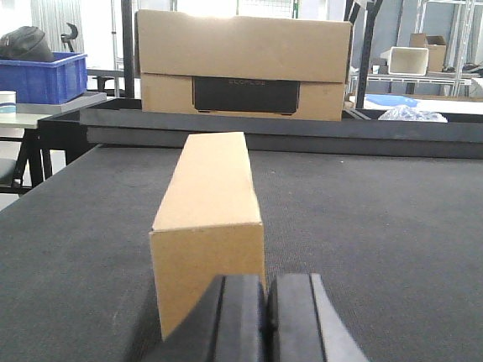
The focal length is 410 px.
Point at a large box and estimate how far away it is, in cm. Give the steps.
Position in the image: (243, 63)
Edge pixels: (137, 60), (347, 72)
Size in pixels = sqrt((347 - 137)^2 + (72 - 60)^2) = 210 px
Actual size ≈ 47.8 cm
Distance from the camera = focal length * actual size / size in pixels = 410 * 47.8 / 210 = 93.3 cm
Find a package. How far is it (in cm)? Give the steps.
Position in the image: (210, 222)
Edge pixels: (150, 240), (262, 226)
Size in pixels = sqrt((262 - 150)^2 + (240 - 226)^2) = 113 px
Actual size ≈ 5.4 cm
Distance from the camera = focal length * actual size / size in pixels = 410 * 5.4 / 113 = 19.6 cm
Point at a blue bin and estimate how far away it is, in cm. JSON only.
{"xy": [42, 76], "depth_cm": 152.0}
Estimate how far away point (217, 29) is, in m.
0.909
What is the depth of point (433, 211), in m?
0.669
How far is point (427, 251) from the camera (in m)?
0.532
